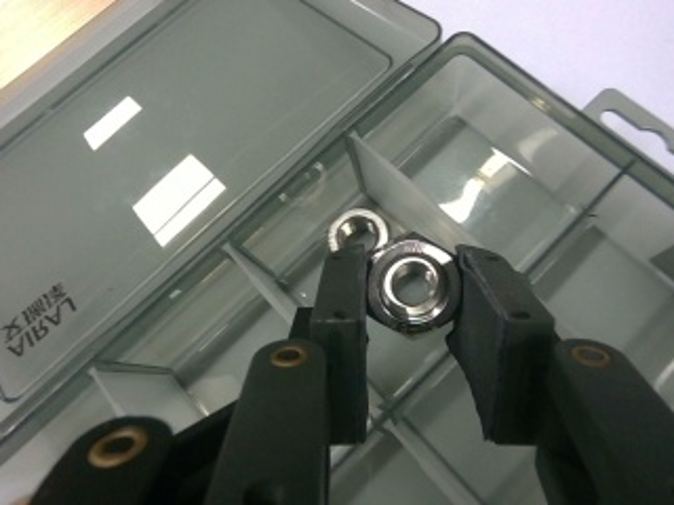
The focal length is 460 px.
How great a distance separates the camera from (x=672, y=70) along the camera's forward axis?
163 mm

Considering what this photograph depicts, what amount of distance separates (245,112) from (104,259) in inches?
3.10

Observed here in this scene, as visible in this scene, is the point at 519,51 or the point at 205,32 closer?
the point at 519,51

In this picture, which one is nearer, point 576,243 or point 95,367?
point 95,367

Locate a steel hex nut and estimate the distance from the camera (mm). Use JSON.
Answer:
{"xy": [407, 287], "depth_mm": 89}

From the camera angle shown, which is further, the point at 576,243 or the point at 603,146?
the point at 576,243

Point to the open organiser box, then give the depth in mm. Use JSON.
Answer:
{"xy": [603, 243], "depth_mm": 149}

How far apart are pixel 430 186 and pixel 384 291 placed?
91 millimetres

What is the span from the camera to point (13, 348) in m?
0.16

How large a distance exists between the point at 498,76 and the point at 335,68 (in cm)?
7.2

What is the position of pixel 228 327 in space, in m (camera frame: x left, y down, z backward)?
(0.038, 0.027, -0.166)

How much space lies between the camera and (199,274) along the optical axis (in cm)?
13.5

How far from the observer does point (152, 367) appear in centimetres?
15.2

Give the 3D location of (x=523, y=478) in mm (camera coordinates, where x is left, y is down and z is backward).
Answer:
(-57, 69, -134)

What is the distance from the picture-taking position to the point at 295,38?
19.5cm

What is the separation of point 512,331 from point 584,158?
0.09 metres

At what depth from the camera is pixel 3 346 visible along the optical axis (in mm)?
162

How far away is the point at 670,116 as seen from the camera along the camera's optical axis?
0.519 feet

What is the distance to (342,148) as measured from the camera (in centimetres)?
13.6
